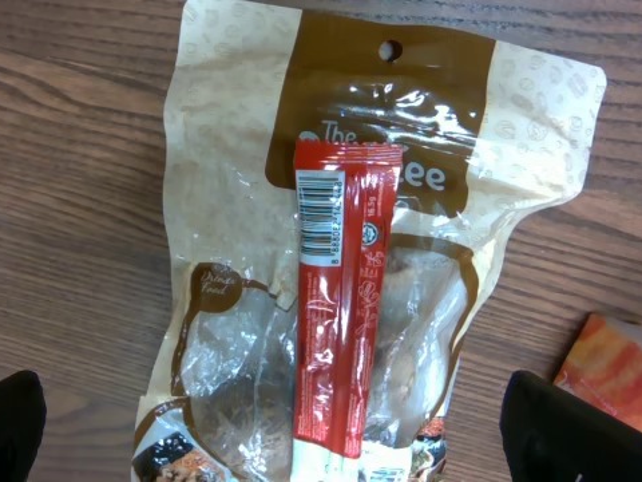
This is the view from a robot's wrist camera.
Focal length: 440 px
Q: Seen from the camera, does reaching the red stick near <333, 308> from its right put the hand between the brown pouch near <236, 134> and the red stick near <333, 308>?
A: no
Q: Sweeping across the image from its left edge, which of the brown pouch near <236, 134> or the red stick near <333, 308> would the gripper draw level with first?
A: the brown pouch
